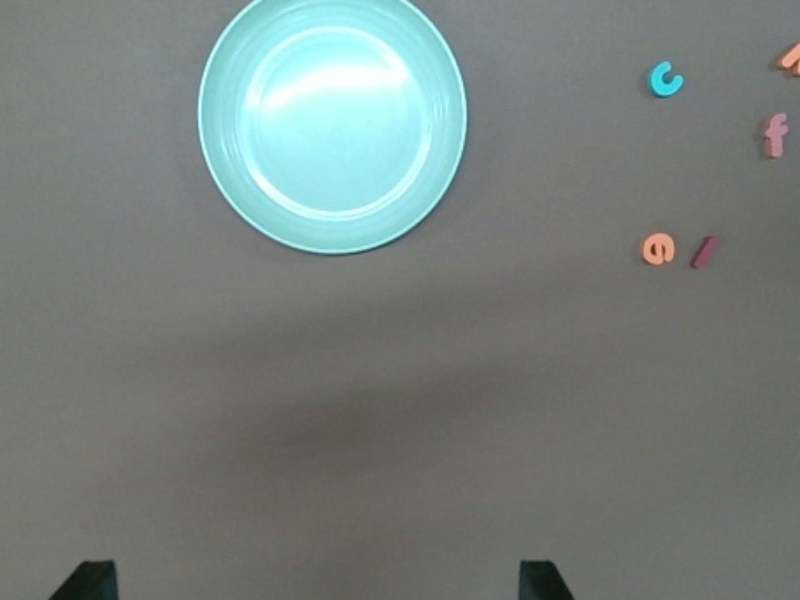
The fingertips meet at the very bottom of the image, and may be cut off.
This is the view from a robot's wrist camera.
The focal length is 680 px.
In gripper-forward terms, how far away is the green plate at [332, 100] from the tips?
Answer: About 0.367 m
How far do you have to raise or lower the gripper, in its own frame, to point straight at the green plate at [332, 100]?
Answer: 0.195 m up
